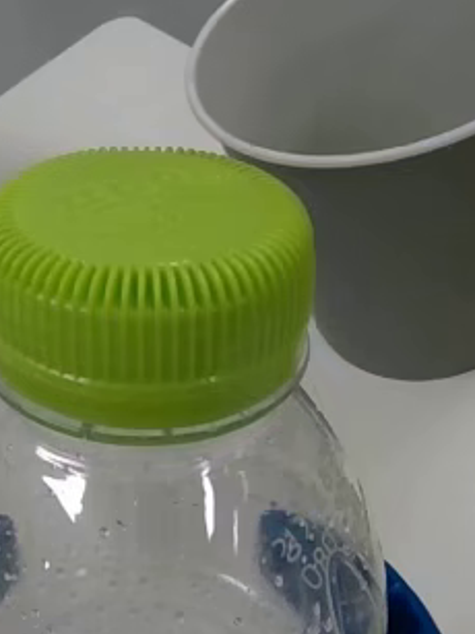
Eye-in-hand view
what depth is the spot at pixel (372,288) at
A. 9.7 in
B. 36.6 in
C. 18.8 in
C.
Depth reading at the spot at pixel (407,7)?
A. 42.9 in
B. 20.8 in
B.
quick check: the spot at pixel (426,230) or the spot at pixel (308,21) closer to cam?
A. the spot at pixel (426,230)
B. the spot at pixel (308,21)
A.
